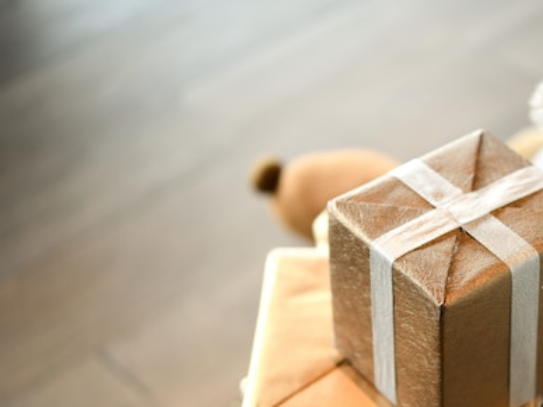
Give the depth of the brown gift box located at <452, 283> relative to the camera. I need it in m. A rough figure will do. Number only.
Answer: 0.87
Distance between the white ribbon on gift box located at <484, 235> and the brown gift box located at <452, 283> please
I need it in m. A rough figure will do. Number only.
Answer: 0.04
